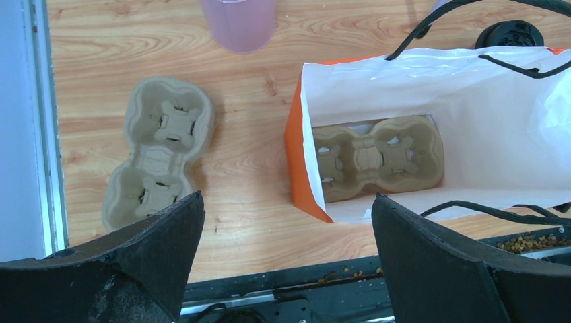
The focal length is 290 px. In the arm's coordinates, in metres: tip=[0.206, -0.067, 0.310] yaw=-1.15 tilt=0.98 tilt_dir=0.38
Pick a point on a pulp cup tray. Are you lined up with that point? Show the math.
Pulp cup tray: at (377, 158)
Going straight down, the gripper lands at: (275, 192)
Offset right in the picture ≈ 0.142 m
Offset up in the picture ≈ 0.051 m
Picture right, in the arm's axes = (cos(yaw), sin(yaw)) = (cos(-1.15), sin(-1.15)) = (0.408, -0.913)
Picture up, in the arm's axes = (-sin(yaw), cos(yaw)) = (0.913, 0.408)
Move = offset right × picture right + offset up × picture up = 0.142 × (0.408, -0.913) + 0.051 × (0.913, 0.408) = (0.104, -0.109) m
New position = tip + move = (0.206, -0.067) + (0.104, -0.109) = (0.310, -0.176) m
Distance to move = √(0.104² + (-0.109)²) = 0.151 m
Lined up (within 0.02 m)? 0.151 ≥ 0.02, so no
